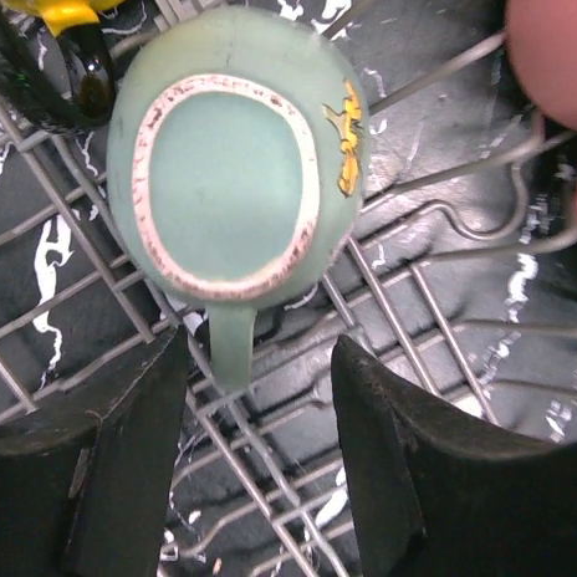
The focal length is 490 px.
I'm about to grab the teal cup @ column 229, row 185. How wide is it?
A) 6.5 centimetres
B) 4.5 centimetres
A
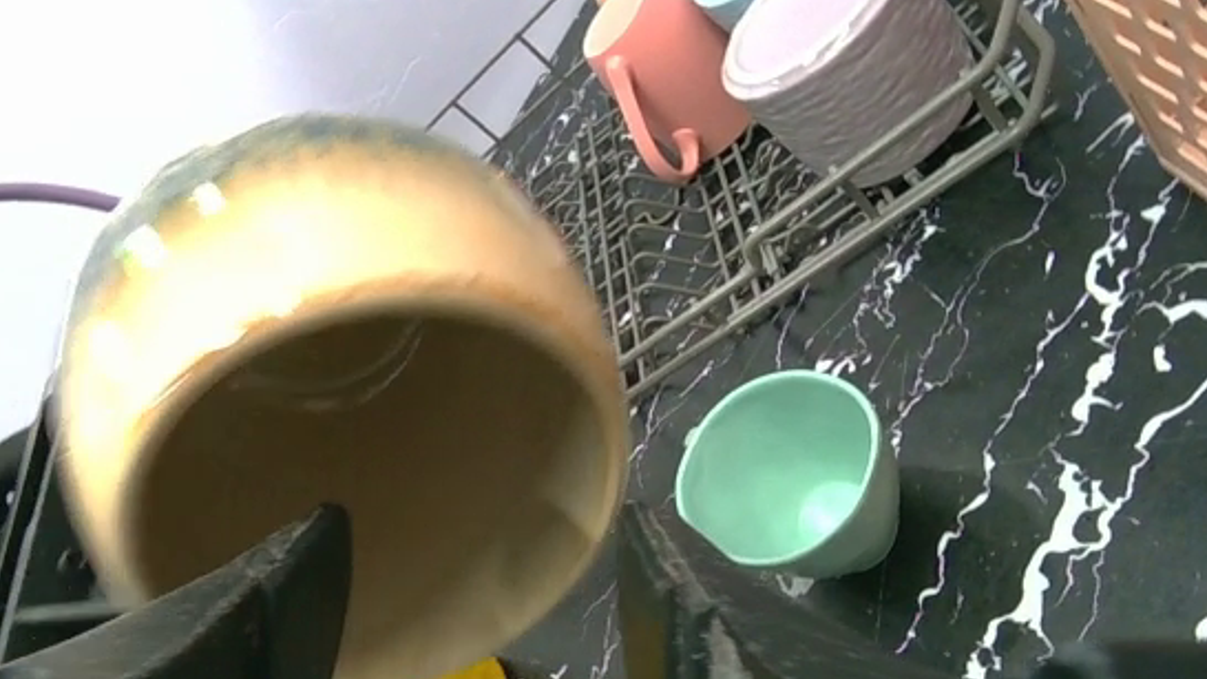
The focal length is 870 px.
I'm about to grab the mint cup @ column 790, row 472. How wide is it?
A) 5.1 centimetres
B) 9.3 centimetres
B
